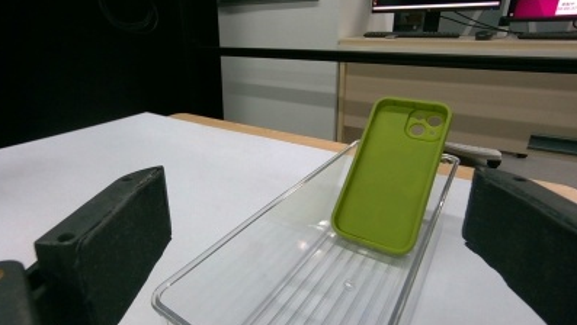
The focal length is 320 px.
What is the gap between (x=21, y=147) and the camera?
1.740 ft

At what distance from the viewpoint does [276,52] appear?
1.312 meters

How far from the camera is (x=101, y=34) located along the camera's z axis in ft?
4.453

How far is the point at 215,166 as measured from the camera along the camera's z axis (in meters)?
0.453

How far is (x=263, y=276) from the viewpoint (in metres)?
0.223

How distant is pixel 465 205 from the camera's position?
347 mm

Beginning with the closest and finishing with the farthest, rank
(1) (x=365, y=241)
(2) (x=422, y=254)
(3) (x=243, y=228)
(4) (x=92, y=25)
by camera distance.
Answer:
(2) (x=422, y=254) < (3) (x=243, y=228) < (1) (x=365, y=241) < (4) (x=92, y=25)

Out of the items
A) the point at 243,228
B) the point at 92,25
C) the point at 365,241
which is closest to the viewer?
the point at 243,228

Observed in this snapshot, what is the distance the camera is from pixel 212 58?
1.583 meters

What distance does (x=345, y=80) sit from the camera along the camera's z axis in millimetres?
1533

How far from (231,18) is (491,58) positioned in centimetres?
129.9

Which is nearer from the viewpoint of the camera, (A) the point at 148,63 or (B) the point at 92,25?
(B) the point at 92,25

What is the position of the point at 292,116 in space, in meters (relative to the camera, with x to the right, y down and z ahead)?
(0.024, -0.253, 1.742)

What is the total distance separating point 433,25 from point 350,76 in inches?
22.48

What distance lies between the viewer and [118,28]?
1.406 m

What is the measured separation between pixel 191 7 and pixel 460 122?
134.1 centimetres

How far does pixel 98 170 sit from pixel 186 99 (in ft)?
4.262

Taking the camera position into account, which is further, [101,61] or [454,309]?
[101,61]

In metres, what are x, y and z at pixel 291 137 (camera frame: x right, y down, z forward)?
(0.006, -0.051, 0.629)

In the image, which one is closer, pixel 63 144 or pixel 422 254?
pixel 422 254

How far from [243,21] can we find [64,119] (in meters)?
0.978

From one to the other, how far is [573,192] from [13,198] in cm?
69.6

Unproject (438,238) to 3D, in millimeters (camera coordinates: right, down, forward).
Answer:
(138, 70, 291)
